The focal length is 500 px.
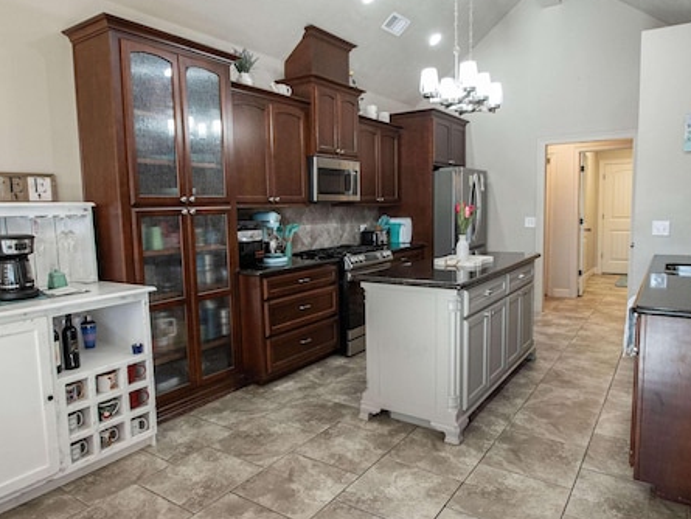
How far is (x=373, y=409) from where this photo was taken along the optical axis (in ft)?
10.3

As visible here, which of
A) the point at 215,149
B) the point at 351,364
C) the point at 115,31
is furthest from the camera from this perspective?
the point at 351,364

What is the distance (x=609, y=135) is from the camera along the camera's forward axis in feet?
17.9

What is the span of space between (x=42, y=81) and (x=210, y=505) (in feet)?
8.25

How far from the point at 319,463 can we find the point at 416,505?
59 cm

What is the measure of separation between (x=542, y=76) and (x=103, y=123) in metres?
4.88

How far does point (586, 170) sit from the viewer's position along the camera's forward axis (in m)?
7.70

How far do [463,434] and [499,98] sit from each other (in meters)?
2.42

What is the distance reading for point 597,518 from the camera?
215 centimetres

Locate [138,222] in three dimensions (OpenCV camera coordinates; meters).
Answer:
(-1.24, -0.22, 2.98)

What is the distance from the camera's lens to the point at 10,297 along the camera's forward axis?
2405 millimetres

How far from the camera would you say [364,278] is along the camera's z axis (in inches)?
119

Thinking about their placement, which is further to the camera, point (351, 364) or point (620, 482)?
point (351, 364)

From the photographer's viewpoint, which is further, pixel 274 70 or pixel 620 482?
pixel 274 70

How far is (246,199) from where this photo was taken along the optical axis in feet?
12.7

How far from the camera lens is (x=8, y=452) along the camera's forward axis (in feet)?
7.31

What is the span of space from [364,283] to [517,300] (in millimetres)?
1369

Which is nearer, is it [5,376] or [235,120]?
[5,376]

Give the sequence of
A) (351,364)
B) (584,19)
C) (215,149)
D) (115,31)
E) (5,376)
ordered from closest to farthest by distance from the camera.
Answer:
(5,376) < (115,31) < (215,149) < (351,364) < (584,19)

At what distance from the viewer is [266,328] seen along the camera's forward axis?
3.70 m

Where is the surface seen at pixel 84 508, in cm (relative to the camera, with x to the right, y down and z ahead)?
(-120, 114, 228)

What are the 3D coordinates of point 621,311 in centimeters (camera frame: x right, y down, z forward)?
(340, 64, 617)

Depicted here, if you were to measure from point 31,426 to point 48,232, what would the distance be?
3.68 ft
